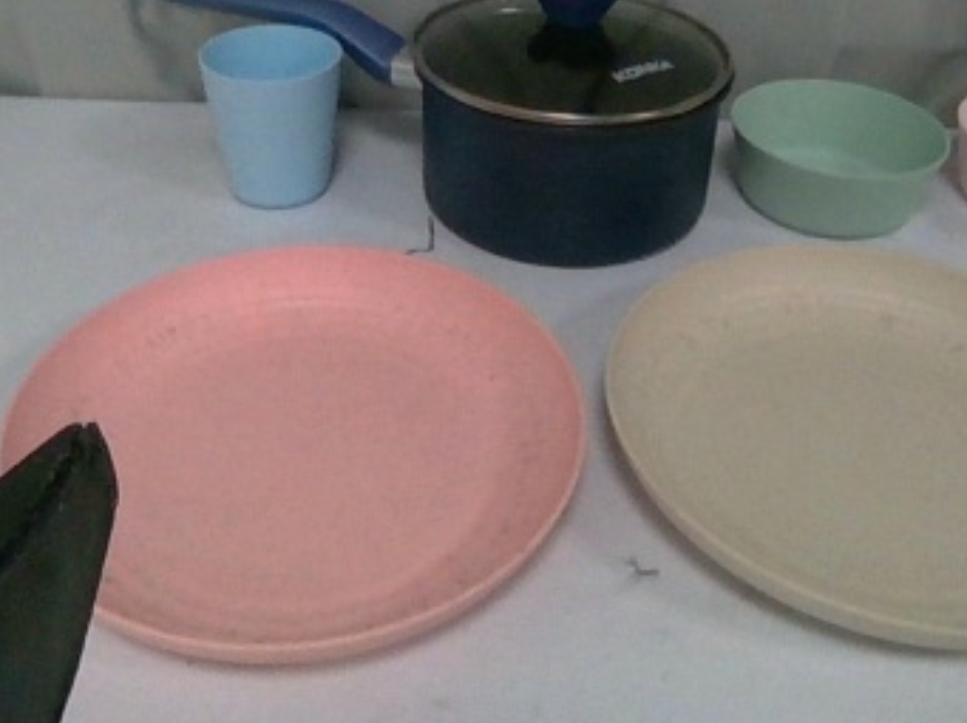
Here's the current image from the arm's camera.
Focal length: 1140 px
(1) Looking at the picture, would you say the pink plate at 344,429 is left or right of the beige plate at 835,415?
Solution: left
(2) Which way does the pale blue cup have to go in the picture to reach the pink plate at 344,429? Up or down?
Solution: down
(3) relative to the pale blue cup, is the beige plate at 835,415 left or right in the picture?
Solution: right
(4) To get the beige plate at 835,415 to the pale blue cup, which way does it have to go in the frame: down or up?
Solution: up
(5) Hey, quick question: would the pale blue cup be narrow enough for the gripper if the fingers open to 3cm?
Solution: no
